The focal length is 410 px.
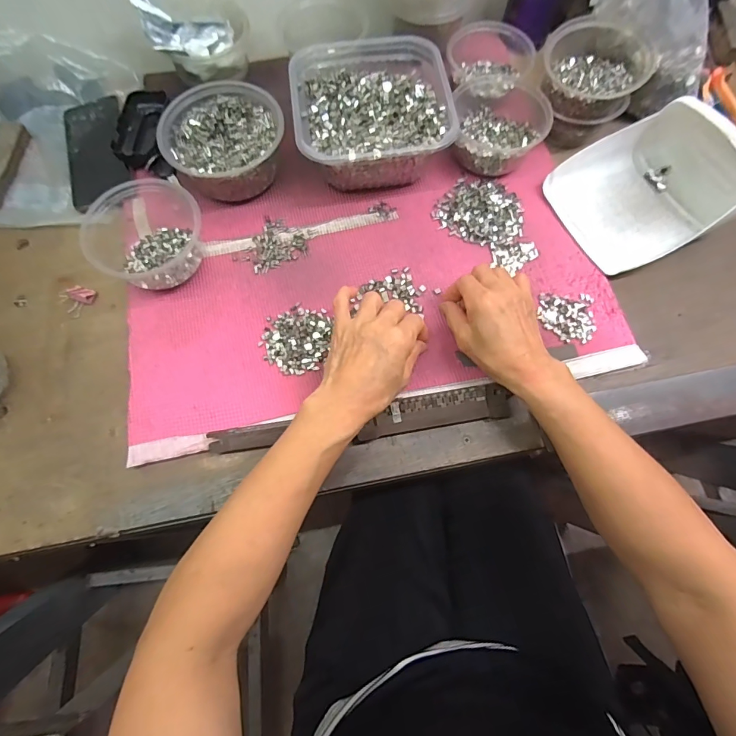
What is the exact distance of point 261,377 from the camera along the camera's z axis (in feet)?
1.37

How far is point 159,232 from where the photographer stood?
466mm

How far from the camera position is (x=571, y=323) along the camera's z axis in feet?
1.41

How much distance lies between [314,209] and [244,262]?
0.351ft

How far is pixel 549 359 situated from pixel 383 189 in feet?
0.94

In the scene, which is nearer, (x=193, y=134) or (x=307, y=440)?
(x=307, y=440)

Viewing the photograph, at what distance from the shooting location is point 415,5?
50.3 centimetres

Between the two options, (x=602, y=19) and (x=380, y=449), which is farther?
(x=602, y=19)

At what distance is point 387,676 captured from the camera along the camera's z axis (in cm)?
42.4

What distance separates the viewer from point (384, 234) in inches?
18.73

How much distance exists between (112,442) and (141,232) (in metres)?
0.24

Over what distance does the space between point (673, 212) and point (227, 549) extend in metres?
0.60

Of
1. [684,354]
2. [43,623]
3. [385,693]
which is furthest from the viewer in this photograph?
[43,623]

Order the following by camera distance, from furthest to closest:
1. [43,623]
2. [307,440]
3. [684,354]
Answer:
[43,623]
[684,354]
[307,440]

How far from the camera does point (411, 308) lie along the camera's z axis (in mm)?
440

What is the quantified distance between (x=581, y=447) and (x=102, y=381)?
469 millimetres

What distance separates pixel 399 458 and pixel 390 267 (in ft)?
0.69

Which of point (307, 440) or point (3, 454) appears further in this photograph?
point (3, 454)

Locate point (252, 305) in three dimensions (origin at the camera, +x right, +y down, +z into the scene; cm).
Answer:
(-12.6, -6.8, 44.5)

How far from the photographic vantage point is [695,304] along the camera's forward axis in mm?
451

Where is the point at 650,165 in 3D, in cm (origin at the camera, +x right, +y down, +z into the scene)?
(34.9, -25.0, 50.4)

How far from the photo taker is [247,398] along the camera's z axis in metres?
0.41

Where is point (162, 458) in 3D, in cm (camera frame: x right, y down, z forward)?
(-19.6, 8.6, 39.0)
